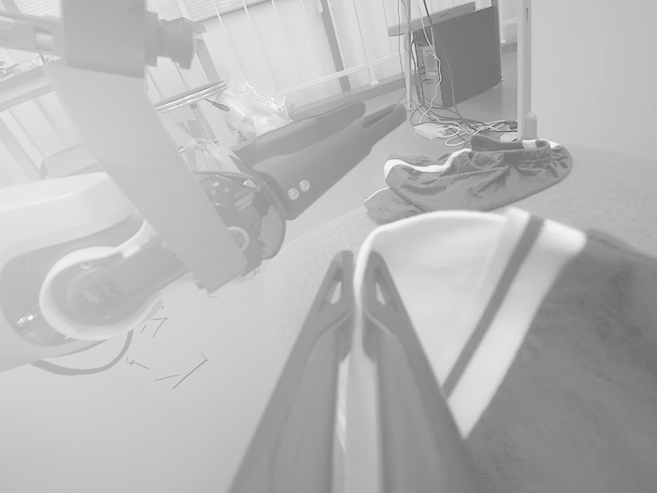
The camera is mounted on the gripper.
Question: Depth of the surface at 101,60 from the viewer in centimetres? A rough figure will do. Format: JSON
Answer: {"answer_cm": 11}

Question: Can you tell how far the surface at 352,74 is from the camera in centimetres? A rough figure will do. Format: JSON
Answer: {"answer_cm": 276}

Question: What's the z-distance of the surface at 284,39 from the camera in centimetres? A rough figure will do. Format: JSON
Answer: {"answer_cm": 263}

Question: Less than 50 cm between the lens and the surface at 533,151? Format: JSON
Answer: {"answer": true}

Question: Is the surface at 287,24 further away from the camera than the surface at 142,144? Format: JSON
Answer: {"answer": true}

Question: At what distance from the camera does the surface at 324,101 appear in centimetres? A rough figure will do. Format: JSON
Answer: {"answer_cm": 274}

